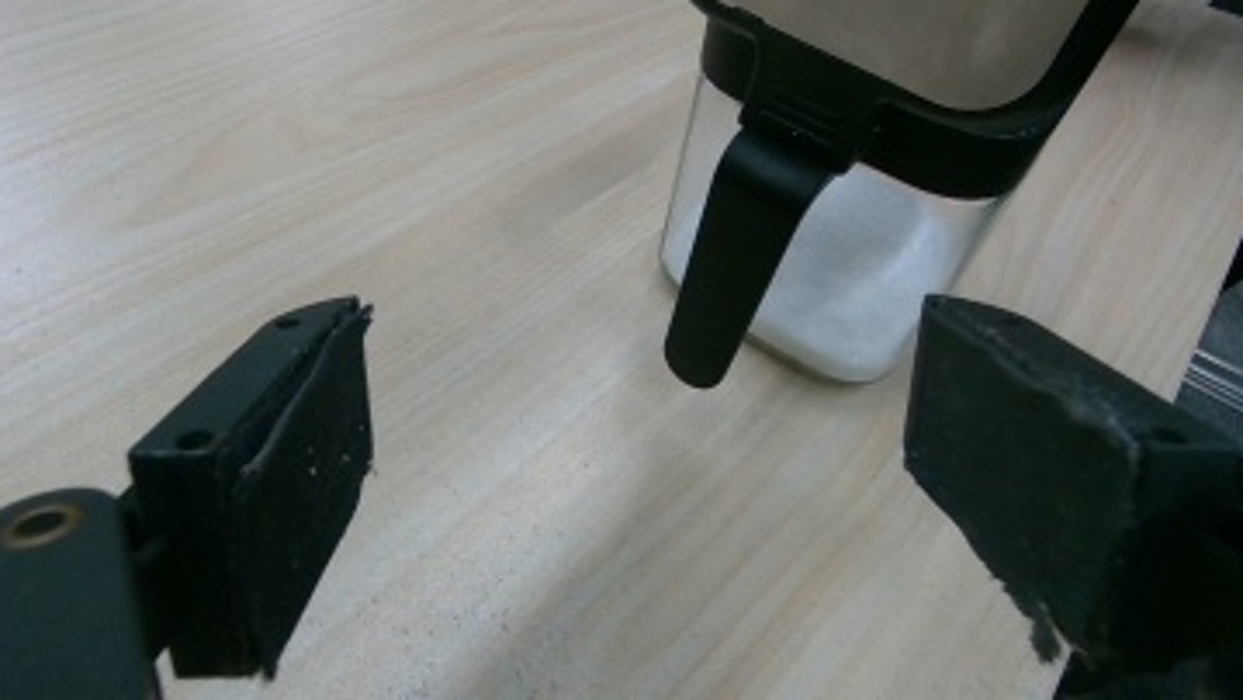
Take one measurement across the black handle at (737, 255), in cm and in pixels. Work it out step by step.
Real size ≈ 1.7 cm
Edge pixels: (697, 232), (772, 276)
Size in the image = √((772 - 697)² + (276 - 232)²) = 87 px
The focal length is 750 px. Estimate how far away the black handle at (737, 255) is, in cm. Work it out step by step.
Depth = focal length × real size / size in the image = 750 × 1.7 / 87 = 14.7 cm
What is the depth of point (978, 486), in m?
0.084
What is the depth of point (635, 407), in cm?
18.5
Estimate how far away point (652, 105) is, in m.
0.278
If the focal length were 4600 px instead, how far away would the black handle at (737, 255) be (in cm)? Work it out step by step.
Depth = focal length × real size / size in the image = 4600 × 1.7 / 87 = 89.9 cm
